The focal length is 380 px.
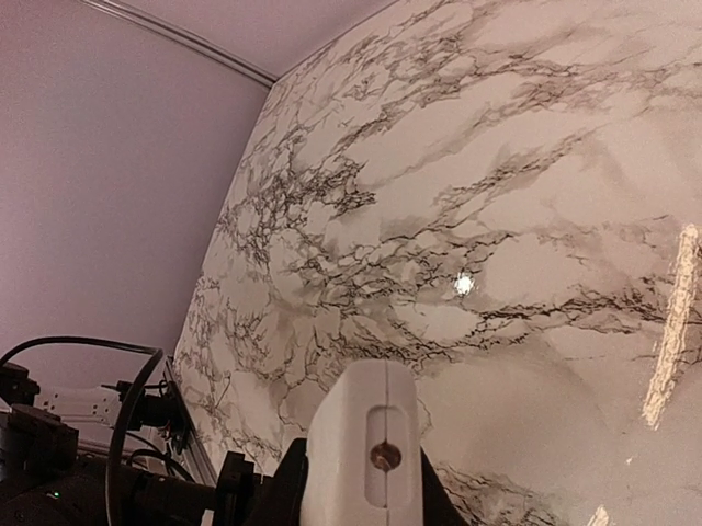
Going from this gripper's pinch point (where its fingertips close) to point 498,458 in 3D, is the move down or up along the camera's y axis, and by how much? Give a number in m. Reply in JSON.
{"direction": "down", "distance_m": 0.057}

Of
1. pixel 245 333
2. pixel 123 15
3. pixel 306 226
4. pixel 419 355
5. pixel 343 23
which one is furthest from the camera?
pixel 123 15

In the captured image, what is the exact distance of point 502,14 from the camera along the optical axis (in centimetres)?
27.2

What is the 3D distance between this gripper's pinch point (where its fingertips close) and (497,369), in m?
0.133

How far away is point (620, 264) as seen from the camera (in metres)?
0.155

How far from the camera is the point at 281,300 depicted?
1.415 feet

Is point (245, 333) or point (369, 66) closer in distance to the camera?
point (369, 66)

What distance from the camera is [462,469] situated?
0.621ft

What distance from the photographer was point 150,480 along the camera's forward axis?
0.199 metres

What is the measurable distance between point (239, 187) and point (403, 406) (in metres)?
0.725

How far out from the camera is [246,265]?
0.562m

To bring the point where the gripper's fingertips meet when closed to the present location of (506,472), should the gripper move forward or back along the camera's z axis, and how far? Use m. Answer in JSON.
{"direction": "forward", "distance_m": 0.073}

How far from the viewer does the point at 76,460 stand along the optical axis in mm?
190

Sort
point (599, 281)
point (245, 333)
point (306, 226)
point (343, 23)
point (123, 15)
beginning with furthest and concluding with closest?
point (123, 15), point (343, 23), point (245, 333), point (306, 226), point (599, 281)

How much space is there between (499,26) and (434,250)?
0.213m

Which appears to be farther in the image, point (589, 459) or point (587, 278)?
point (587, 278)

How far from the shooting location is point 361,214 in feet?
1.165

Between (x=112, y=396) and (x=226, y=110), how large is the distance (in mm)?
677

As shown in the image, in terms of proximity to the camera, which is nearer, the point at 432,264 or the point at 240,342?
the point at 432,264

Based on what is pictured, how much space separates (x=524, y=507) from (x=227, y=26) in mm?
894

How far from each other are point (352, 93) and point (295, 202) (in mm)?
161

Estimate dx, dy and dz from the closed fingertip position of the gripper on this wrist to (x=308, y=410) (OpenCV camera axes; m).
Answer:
(-0.033, 0.086, 0.232)

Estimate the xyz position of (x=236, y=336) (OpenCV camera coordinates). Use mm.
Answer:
(-149, 108, 509)

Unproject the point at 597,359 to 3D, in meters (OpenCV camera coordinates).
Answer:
(0.124, 0.049, 0.151)

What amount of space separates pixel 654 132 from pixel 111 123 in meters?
0.905

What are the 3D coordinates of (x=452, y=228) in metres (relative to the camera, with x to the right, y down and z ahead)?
(0.077, -0.022, 0.258)

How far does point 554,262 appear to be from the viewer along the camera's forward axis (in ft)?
0.614
